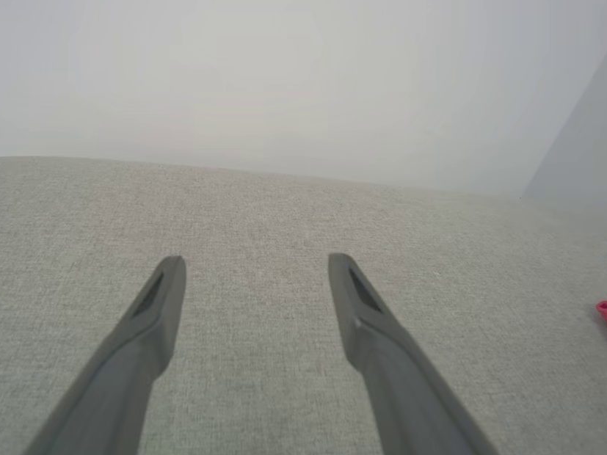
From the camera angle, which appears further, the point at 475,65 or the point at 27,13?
the point at 475,65

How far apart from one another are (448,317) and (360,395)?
9.1 cm

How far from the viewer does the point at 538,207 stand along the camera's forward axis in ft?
1.447

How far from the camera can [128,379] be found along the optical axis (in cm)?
6.5

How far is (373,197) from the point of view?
1.228 ft

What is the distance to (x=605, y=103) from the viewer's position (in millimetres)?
630

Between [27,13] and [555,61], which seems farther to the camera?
[555,61]

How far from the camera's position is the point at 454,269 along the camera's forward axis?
11.32 inches

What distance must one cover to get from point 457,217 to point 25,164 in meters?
0.435

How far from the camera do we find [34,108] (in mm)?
476

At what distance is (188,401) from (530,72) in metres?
0.691

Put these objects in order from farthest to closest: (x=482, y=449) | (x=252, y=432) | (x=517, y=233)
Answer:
1. (x=517, y=233)
2. (x=252, y=432)
3. (x=482, y=449)

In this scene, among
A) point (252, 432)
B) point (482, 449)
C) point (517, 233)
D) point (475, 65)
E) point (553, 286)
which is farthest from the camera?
point (475, 65)

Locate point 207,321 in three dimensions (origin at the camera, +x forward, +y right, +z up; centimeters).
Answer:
(20.2, -5.5, -5.4)

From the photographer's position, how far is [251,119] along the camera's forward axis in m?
0.553

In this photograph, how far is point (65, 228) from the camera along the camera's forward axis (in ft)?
0.815

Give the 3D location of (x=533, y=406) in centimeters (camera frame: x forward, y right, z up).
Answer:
(20.2, 12.4, -9.7)

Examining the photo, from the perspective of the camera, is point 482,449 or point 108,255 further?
point 108,255

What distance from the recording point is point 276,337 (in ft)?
0.664

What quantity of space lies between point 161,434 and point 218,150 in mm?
476

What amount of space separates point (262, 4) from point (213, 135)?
194 millimetres

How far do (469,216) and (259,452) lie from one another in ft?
1.018

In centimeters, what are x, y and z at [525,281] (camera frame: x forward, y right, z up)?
(29.4, 17.2, -4.2)
